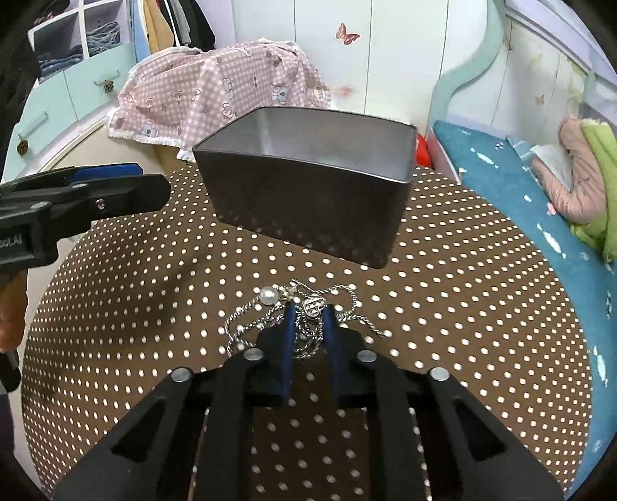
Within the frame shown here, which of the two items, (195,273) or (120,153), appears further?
(120,153)

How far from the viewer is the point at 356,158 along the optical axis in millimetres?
116

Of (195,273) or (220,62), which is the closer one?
(195,273)

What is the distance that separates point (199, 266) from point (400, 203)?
0.14 m

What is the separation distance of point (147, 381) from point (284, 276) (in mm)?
115

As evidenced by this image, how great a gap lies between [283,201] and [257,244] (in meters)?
0.04

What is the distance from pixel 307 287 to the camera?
0.15m

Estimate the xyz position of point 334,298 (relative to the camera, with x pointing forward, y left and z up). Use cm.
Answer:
(14.2, -1.6, -2.8)

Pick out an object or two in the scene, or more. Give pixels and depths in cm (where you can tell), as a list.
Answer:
- grey tin (309, 193): 12.9 cm
- dotted bench (463, 308): 12.9 cm
- pearl (267, 296): 13.7 cm
- silver chain (309, 320)

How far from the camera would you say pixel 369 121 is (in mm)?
162

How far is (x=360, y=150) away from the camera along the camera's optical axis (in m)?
0.12

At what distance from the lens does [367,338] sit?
124mm

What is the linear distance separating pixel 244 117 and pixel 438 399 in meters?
0.23

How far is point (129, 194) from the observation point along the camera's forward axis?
8.9cm

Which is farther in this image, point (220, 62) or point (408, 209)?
point (220, 62)

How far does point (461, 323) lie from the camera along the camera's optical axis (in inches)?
4.83

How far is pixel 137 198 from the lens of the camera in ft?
0.31

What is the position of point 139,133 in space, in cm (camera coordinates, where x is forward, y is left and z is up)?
(66.6, 65.1, 45.6)
